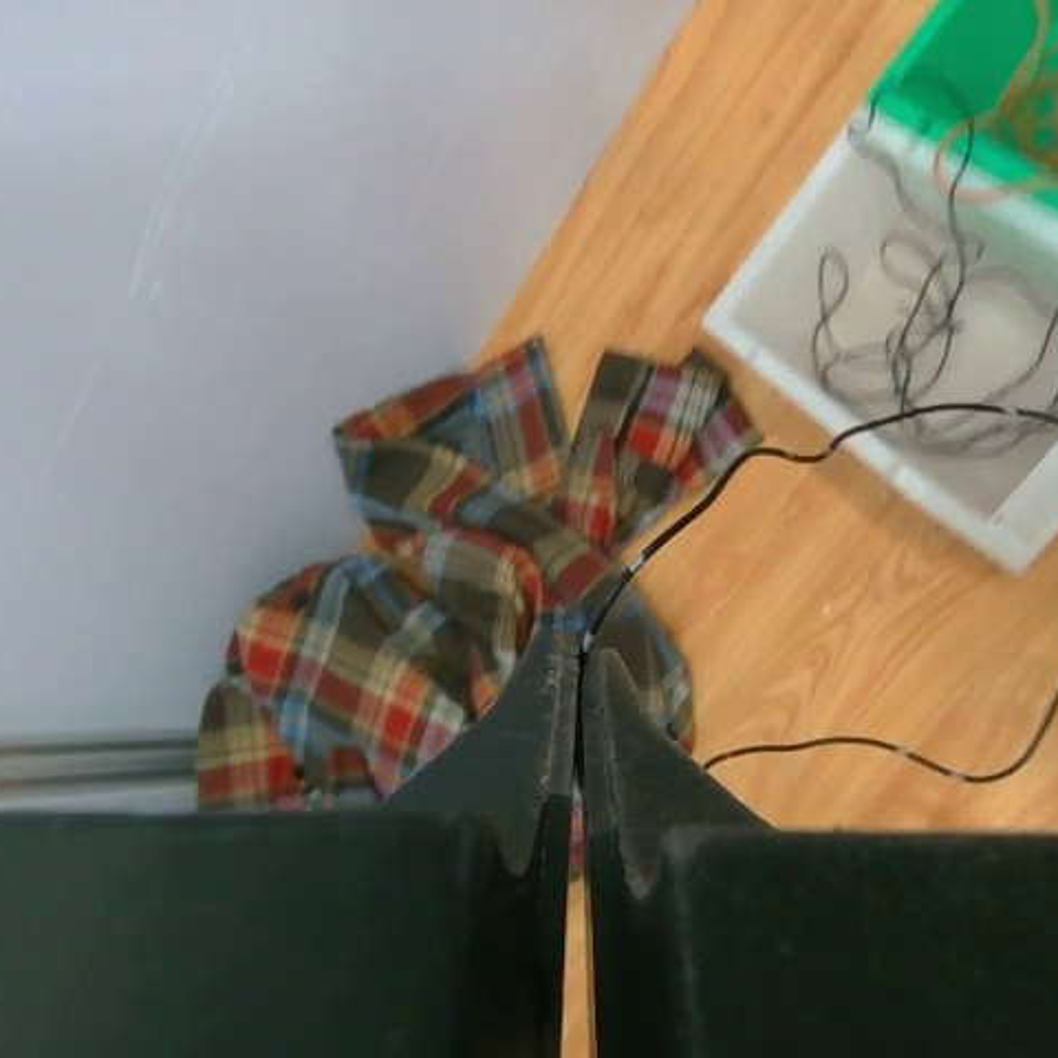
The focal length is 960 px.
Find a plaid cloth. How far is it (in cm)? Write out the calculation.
Location: (371, 660)
Edges: (199, 752), (651, 362)
Size in pixels = √((651 − 199)² + (752 − 362)²) = 597 px
True size ≈ 40.1 cm
Distance = focal length × true size / size in pixels = 960 × 40.1 / 597 = 64.5 cm
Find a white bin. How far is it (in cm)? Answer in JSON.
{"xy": [1006, 497], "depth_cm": 44.0}
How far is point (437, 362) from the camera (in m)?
0.644
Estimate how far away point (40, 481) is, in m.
0.517
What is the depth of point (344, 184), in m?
0.521
